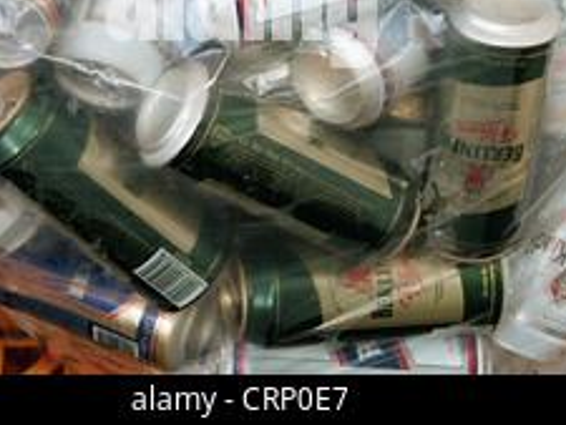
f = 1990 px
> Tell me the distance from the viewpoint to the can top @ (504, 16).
Close to 104.1 cm.
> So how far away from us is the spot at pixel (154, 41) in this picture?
About 106.1 cm from the camera.
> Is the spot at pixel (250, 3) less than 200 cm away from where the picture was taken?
yes
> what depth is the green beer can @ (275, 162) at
Looks like 106.4 cm.
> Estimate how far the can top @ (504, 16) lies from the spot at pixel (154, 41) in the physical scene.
My estimate is 18.6 cm.
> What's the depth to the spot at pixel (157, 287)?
Its depth is about 111.1 cm.
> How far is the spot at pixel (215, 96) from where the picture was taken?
105.3 cm or so.
